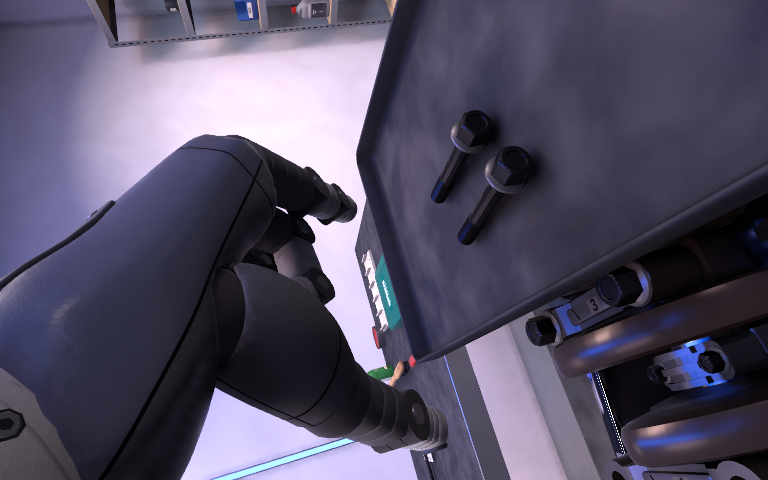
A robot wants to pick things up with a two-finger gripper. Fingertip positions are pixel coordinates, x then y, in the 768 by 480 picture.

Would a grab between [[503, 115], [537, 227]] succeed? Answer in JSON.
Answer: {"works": true}

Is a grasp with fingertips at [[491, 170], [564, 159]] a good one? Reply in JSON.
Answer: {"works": false, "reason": "blocked"}

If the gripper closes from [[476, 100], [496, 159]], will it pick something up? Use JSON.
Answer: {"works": true}

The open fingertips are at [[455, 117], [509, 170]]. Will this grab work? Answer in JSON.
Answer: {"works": false, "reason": "blocked"}

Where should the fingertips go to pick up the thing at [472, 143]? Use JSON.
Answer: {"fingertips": [[468, 104], [497, 160]]}

